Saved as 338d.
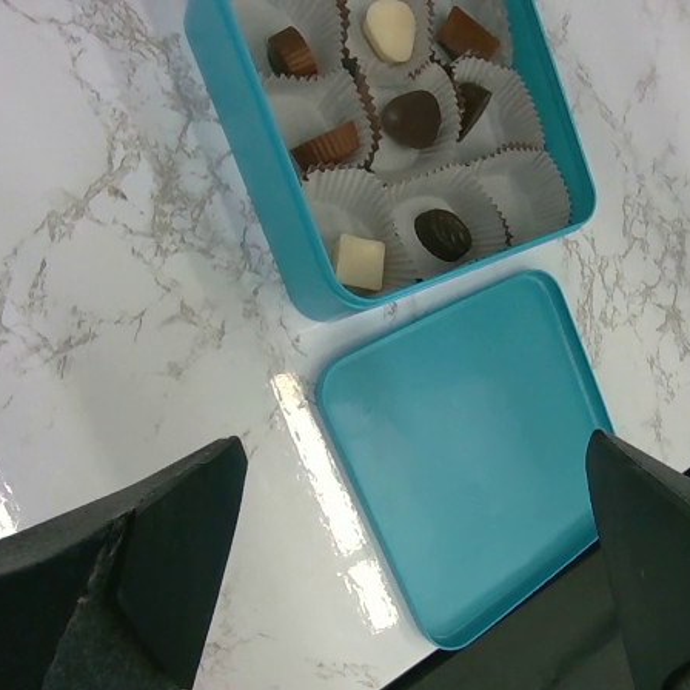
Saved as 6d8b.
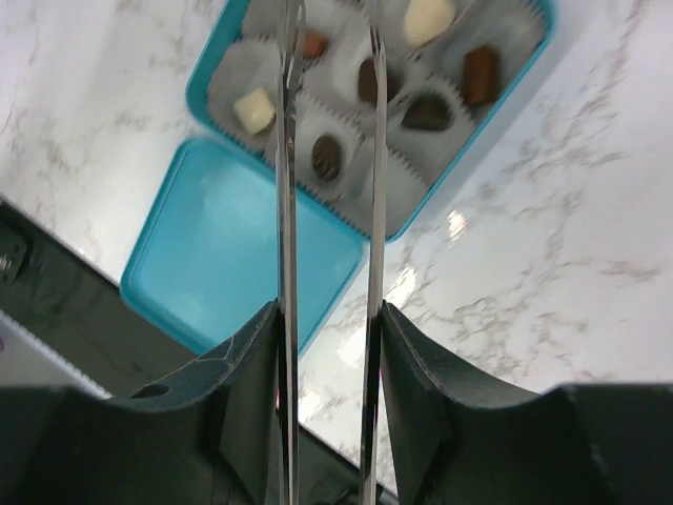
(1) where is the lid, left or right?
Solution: Left
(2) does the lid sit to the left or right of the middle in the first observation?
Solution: Right
